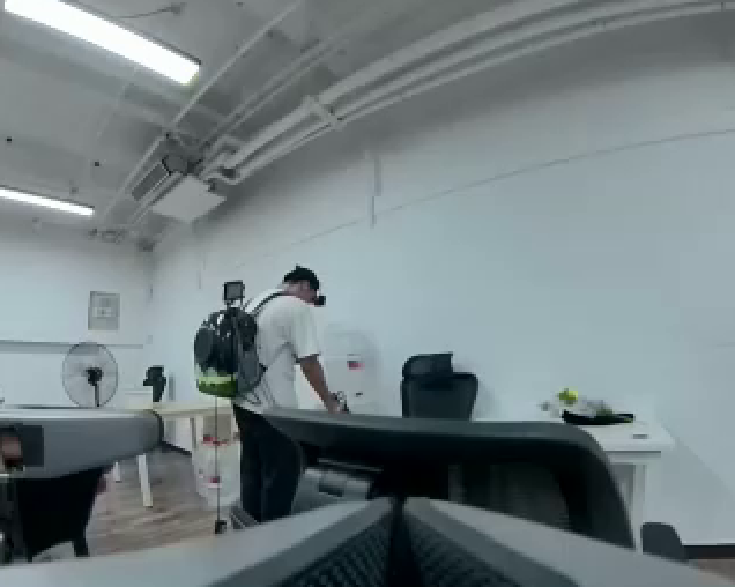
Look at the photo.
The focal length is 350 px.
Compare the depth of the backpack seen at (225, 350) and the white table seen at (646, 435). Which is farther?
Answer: backpack
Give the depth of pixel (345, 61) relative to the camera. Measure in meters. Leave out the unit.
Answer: 2.679
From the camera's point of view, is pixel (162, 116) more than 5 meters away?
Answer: no
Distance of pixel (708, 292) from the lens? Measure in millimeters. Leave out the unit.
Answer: 1210
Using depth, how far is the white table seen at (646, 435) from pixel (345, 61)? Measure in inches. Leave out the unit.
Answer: 128.1
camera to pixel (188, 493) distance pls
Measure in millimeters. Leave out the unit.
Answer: 2597
